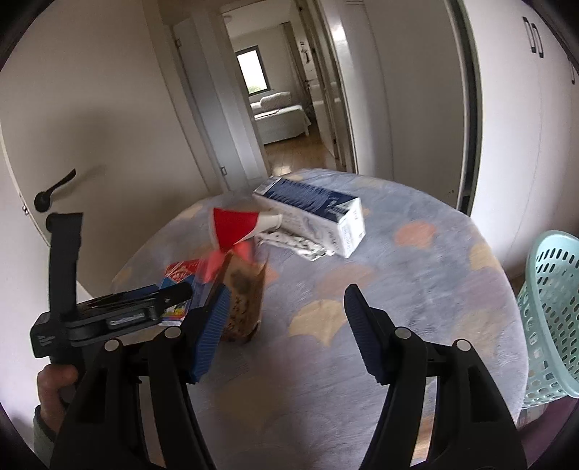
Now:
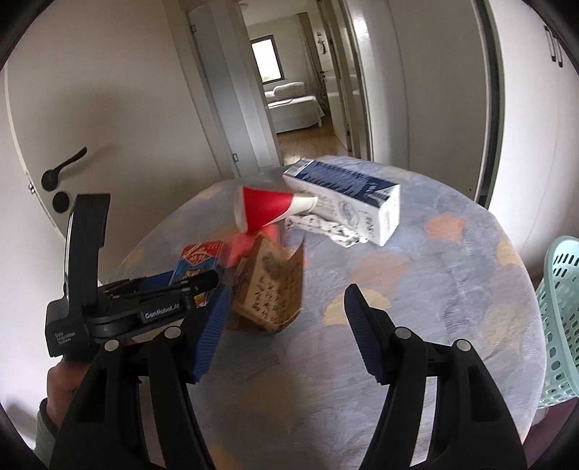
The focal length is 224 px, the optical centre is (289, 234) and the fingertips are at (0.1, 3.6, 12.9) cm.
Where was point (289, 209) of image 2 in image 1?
[255, 228]
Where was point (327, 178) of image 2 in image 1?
[292, 195]
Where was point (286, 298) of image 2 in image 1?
[252, 311]
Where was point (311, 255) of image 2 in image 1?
[281, 270]
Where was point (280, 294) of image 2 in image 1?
[248, 307]
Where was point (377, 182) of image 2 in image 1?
[338, 196]
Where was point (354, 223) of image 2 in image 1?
[319, 237]
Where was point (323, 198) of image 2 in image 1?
[289, 214]
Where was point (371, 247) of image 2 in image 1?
[337, 259]
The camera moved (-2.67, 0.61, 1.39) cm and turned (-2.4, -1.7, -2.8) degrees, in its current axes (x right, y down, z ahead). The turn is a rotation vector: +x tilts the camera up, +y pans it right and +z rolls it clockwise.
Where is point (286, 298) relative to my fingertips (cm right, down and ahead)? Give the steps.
Same point in image 1: (252, 311)
Lens distortion: too large to triangulate
Depth ≈ 16.4 cm
Right of the camera = (x - centre x) · depth / focal length = (286 - 289) · 16.4 / 224 = -0.2 cm
Down from the camera = (y - centre y) · depth / focal length = (298 - 234) · 16.4 / 224 = 4.7 cm
Offset = (right, down, depth) - fingertips = (-0.2, 4.7, 16.4) - (0.1, 3.6, 12.9) = (-0.3, 1.1, 3.5) cm
If I closed now, would that point be between the fingertips? no
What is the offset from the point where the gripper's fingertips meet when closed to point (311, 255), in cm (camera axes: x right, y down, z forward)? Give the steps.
Same point in image 1: (281, 270)
Lens distortion: small
Corrected for the turn = (281, 270) rotated by (2.4, 1.7, 2.8) degrees = (286, 260)
Shift in x = 286 - 311 = -25 px
Pixels from centre = 286 - 289 = -3 px
Depth = (focal length · move right - pixels from centre · move ahead) / shift = (224 · (-2.67) - (-3) · 1.39) / (-25) = (-598.08 - (-4.17)) / (-25) = -593.91 / (-25) = 23.8 cm
Right of the camera = (x - centre x) · depth / focal length = (311 - 289) · 23.8 / 224 = 2.3 cm
Down from the camera = (y - centre y) · depth / focal length = (255 - 234) · 23.8 / 224 = 2.2 cm
Offset = (right, down, depth) - fingertips = (2.3, 2.2, 23.8) - (0.1, 3.6, 12.9) = (2.2, -1.4, 10.9) cm
If I closed now, would that point be between the fingertips? no
